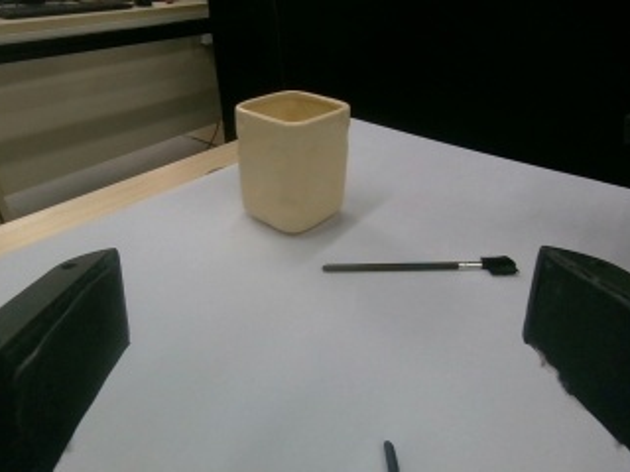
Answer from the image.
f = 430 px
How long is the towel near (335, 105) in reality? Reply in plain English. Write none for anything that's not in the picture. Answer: none
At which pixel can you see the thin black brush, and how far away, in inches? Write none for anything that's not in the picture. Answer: (422, 266), 14.0 inches
